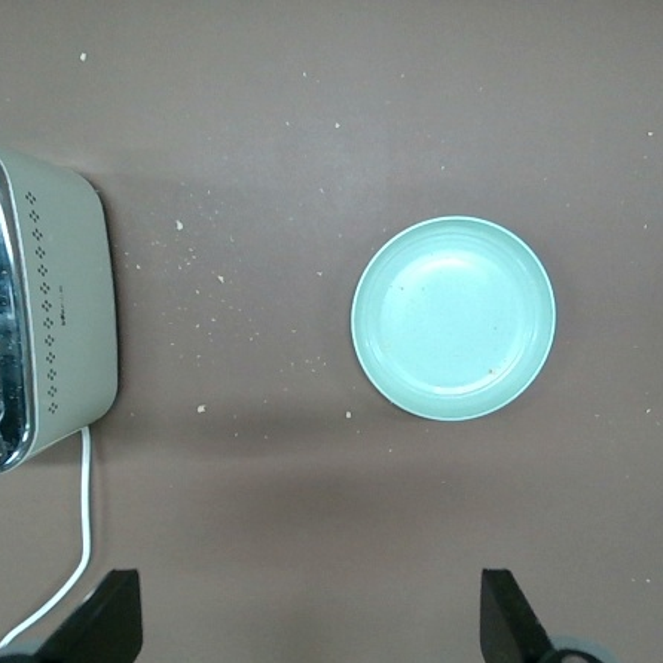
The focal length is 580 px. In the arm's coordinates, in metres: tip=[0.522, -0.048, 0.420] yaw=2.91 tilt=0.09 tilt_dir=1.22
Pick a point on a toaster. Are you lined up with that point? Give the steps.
Toaster: at (28, 219)
Going straight down, the gripper lands at: (344, 349)
Offset right in the image ≈ -0.222 m
Offset up in the image ≈ 0.122 m
Image right, in the arm's axes = (cos(yaw), sin(yaw)) = (cos(2.91), sin(2.91)) = (-0.973, 0.230)
Image up, in the arm's axes = (-sin(yaw), cos(yaw)) = (-0.230, -0.973)
Move = offset right * image right + offset up * image up = -0.222 * (-0.973, 0.230) + 0.122 * (-0.230, -0.973) = (0.188, -0.170) m
Goal = tip + move = (0.522, -0.048) + (0.188, -0.170) = (0.710, -0.218) m
Distance to move = sqrt(0.188^2 + (-0.170)^2) = 0.253 m
Lined up (within 0.02 m)? 0.253 >= 0.02, so no
